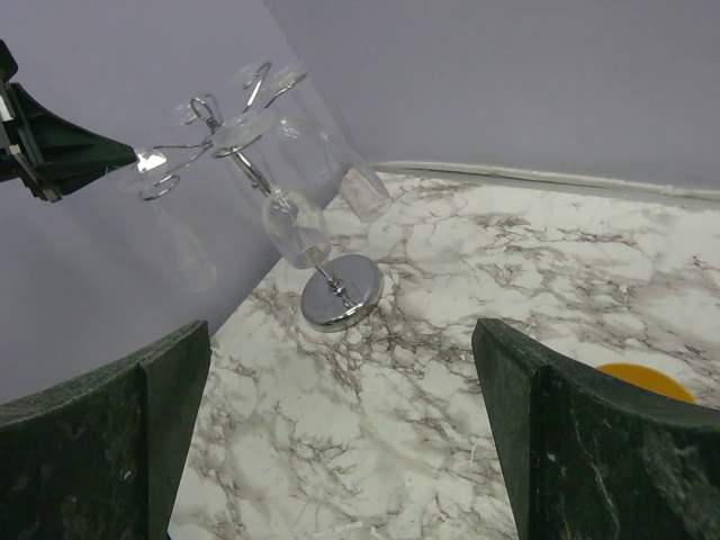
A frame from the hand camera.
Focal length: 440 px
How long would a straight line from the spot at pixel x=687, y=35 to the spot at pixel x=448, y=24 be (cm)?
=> 28.7 centimetres.
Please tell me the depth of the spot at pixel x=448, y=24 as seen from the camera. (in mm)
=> 612 millimetres.
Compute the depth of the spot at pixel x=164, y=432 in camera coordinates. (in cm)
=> 11.1 centimetres.
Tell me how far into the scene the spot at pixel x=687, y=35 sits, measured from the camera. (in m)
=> 0.452 metres.
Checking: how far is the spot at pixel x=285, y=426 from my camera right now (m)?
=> 0.611 metres.
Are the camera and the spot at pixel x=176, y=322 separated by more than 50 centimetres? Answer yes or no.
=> Yes.
